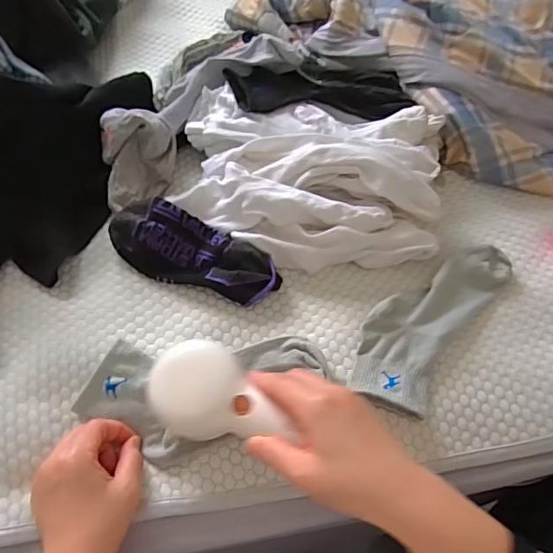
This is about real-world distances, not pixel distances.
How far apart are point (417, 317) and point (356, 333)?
63mm

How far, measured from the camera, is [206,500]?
1.326 feet

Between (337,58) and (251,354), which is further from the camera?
(337,58)

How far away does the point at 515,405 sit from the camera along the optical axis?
45.8 cm

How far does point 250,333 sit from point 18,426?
0.718 feet

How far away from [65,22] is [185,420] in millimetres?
527

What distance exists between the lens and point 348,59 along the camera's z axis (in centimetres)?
67.4

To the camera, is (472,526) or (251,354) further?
(251,354)

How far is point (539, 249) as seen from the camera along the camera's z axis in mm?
551

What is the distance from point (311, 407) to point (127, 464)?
0.17m

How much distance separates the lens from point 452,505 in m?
0.30

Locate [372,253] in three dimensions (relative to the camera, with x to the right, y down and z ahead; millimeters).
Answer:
(98, -23, 503)

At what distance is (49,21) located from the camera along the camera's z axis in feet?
2.07

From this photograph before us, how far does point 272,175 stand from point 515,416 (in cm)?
33.9

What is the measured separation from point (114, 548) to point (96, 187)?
37.0 cm

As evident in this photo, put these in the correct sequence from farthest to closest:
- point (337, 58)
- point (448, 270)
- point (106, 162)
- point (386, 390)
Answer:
point (337, 58)
point (106, 162)
point (448, 270)
point (386, 390)

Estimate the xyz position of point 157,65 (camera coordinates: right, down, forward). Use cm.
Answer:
(-16.4, -28.9, 69.7)

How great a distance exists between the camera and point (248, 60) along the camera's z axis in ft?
2.01

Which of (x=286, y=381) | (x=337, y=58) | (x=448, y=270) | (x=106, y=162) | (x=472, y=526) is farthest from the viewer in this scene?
(x=337, y=58)

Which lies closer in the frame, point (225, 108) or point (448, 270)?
point (448, 270)

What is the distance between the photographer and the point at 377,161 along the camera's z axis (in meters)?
0.50

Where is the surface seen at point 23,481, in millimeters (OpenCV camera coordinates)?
(-214, 174, 411)

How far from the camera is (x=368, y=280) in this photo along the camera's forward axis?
1.692 feet
